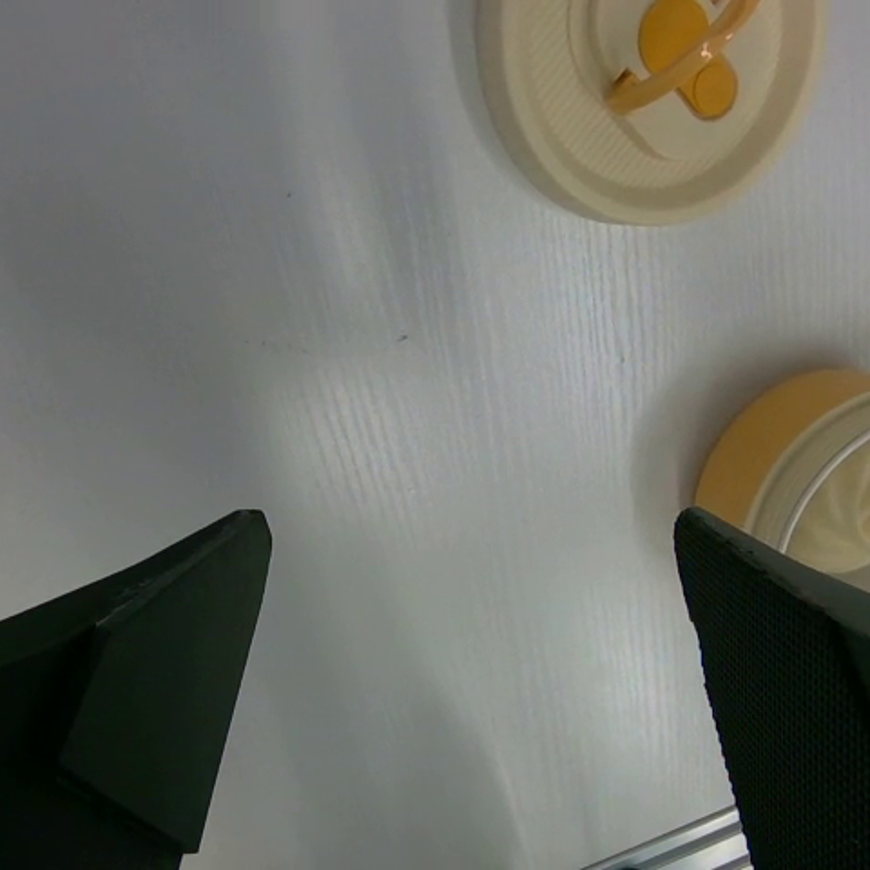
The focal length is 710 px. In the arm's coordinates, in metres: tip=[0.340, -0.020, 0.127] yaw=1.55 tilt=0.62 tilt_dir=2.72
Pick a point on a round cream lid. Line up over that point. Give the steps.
Round cream lid: pixel (629, 144)
Going straight down, the gripper lands at: (383, 401)
Offset right in the image ≈ 0.082 m
Offset up in the image ≈ 0.085 m
Image right, in the arm's axes = (cos(yaw), sin(yaw)) = (cos(1.55), sin(1.55)) = (0.021, 1.000)
Image up, in the arm's axes = (-sin(yaw), cos(yaw)) = (-1.000, 0.021)
Move = offset right × image right + offset up × image up = 0.082 × (0.021, 1.000) + 0.085 × (-1.000, 0.021) = (-0.083, 0.084) m
New position = tip + move = (0.340, -0.020) + (-0.083, 0.084) = (0.257, 0.064) m
Length of the move = √((-0.083)² + 0.084²) = 0.118 m
Lined up already (within 0.02 m)? 0.118 ≥ 0.02, so no
